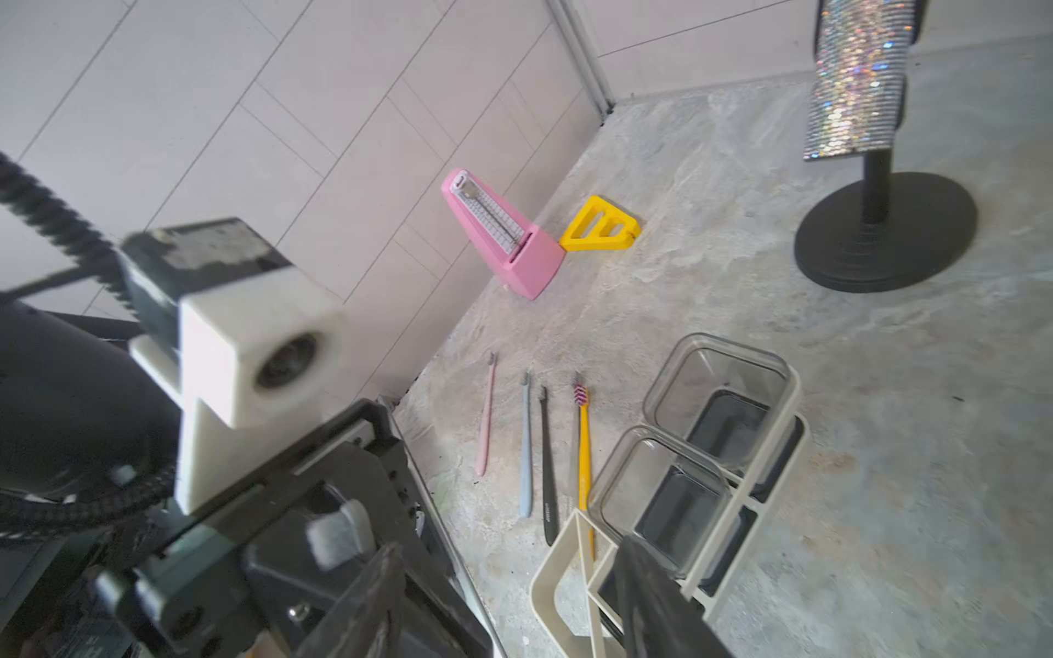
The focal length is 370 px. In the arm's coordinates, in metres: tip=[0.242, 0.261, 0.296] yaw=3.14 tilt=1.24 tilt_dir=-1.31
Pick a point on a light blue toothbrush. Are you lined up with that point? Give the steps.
Light blue toothbrush: at (525, 456)
Spot straight below the gripper: (743, 636)
Offset right in the image: about -0.189 m
Offset up in the image: about 0.178 m
Image right, in the arm's axes = (cos(yaw), sin(yaw)) = (cos(3.14), sin(3.14)) = (-1.000, 0.002)
Image up, in the arm's axes = (-sin(yaw), cos(yaw)) = (-0.002, -1.000)
Move = offset right * image right + offset up * image up = -0.189 * (-1.000, 0.002) + 0.178 * (-0.002, -1.000) = (0.189, -0.178) m
Target = tip + move = (0.242, 0.261) + (0.189, -0.178) = (0.431, 0.083) m
Distance to move = sqrt(0.189^2 + (-0.178)^2) = 0.260 m
Lined up (within 0.02 m)? 0.260 >= 0.02, so no
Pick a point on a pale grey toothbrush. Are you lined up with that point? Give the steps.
Pale grey toothbrush: at (574, 440)
Spot straight below the gripper: (743, 636)
Offset right in the image: about -0.118 m
Offset up in the image: about 0.178 m
Image right, in the arm's axes = (cos(yaw), sin(yaw)) = (cos(3.14), sin(3.14)) = (-1.000, 0.002)
Image up, in the arm's axes = (-sin(yaw), cos(yaw)) = (-0.002, -1.000)
Move = offset right * image right + offset up * image up = -0.118 * (-1.000, 0.002) + 0.178 * (-0.002, -1.000) = (0.118, -0.178) m
Target = tip + move = (0.242, 0.261) + (0.118, -0.178) = (0.360, 0.083) m
Distance to move = sqrt(0.118^2 + (-0.178)^2) = 0.214 m
Lined up (within 0.02 m)? 0.214 >= 0.02, so no
